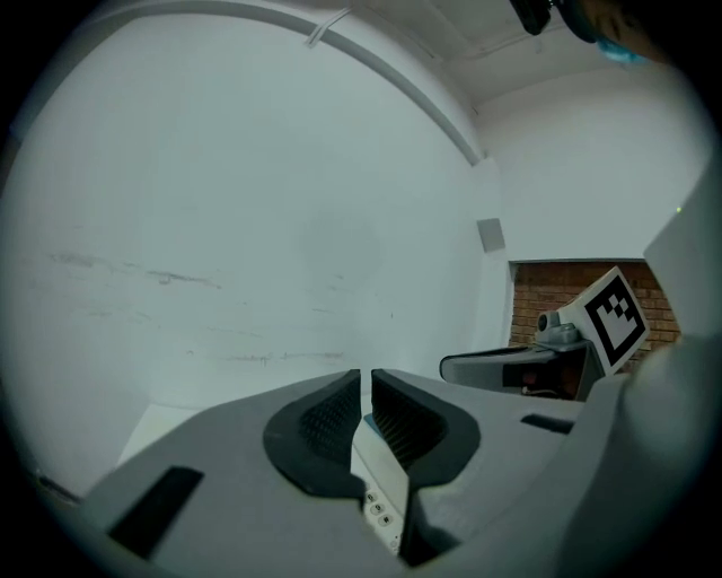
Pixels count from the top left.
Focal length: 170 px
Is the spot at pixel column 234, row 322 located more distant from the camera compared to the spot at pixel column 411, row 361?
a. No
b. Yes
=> a.
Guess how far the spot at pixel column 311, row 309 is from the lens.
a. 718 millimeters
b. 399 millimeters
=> b.
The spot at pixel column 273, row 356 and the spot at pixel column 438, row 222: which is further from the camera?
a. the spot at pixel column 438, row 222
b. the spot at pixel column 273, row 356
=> a.
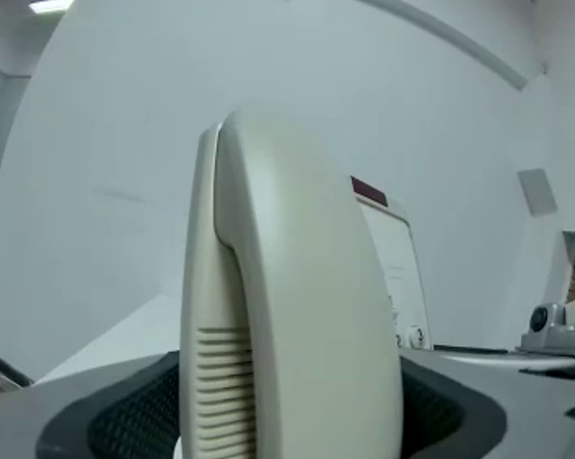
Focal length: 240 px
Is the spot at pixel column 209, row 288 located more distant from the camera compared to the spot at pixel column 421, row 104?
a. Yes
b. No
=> b.
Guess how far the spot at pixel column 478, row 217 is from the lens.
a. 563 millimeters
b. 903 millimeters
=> b.
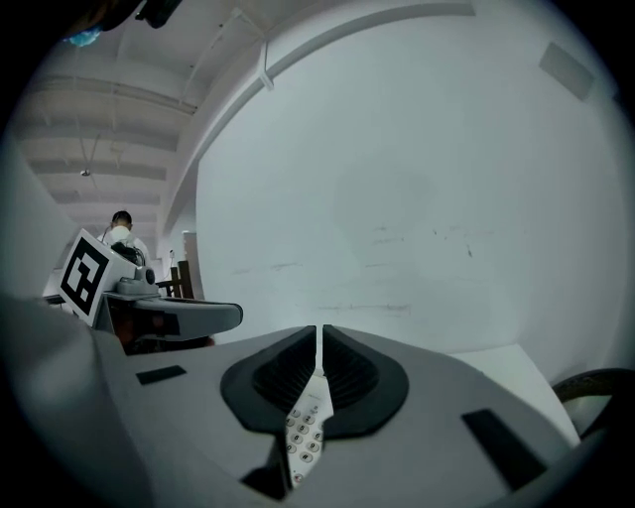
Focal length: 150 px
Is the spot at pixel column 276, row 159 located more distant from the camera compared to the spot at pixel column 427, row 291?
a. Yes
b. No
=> a.
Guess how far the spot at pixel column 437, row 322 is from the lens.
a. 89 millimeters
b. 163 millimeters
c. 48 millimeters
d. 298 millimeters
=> d.
